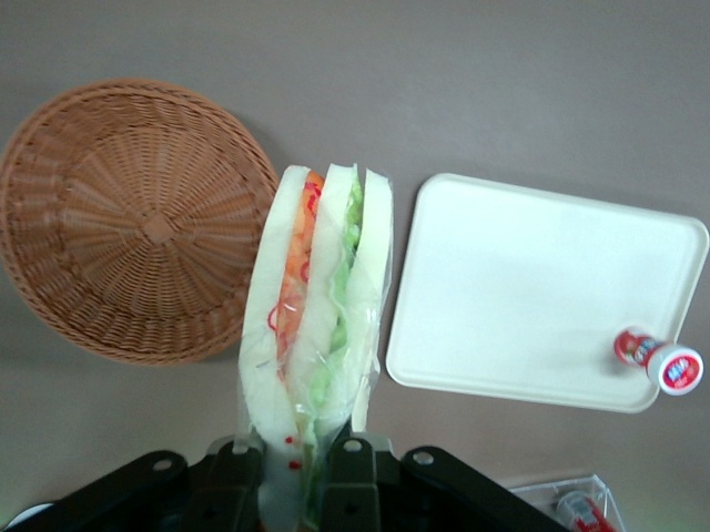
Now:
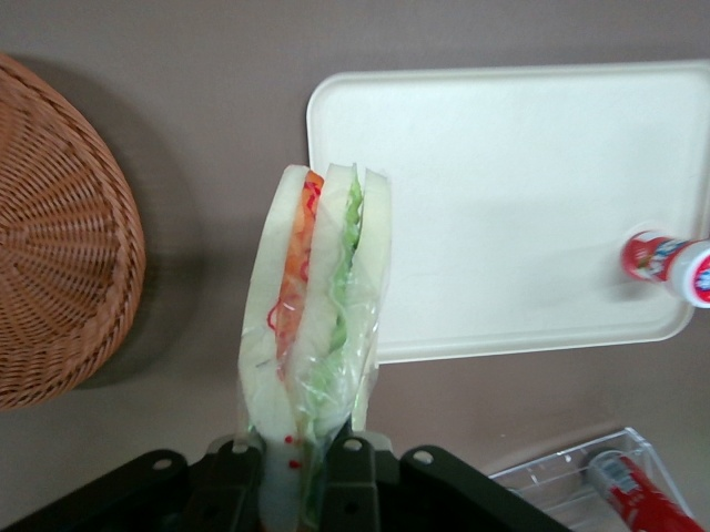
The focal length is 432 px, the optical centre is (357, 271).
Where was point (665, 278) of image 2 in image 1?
[645, 365]
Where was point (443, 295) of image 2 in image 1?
[480, 344]
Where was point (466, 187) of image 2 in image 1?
[516, 270]
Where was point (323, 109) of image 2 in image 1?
[430, 193]
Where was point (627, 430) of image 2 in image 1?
[594, 477]
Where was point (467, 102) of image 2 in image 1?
[530, 210]
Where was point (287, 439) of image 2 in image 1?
moved
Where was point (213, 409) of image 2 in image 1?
hidden
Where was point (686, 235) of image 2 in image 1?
[663, 337]
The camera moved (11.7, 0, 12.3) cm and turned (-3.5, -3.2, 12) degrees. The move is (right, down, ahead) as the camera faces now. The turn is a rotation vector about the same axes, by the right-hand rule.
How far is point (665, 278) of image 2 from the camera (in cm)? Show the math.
Same point in image 1: (645, 365)
Lens distortion: small
With the camera's turn undone = (645, 365) rotated by (3.5, 3.2, -12) degrees = (690, 275)
Shift in x = 690 - 665 = 25 px
Pixels from centre = 690 - 357 = 333 px
Depth = (focal length * move right - pixels from centre * move ahead) / shift = (432 * 11.7 - 333 * 12.3) / 25 = (5054.4 - 4095.9) / 25 = 958.5 / 25 = 38.3 cm
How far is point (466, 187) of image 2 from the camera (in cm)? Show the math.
Same point in image 1: (516, 270)
Lens distortion: small
With the camera's turn undone = (516, 270) rotated by (3.5, 3.2, -12) degrees = (538, 207)
Shift in x = 538 - 466 = 72 px
Pixels from centre = 538 - 357 = 181 px
Depth = (focal length * move right - pixels from centre * move ahead) / shift = (432 * 11.7 - 181 * 12.3) / 72 = (5054.4 - 2226.3) / 72 = 2828.1 / 72 = 39.3 cm
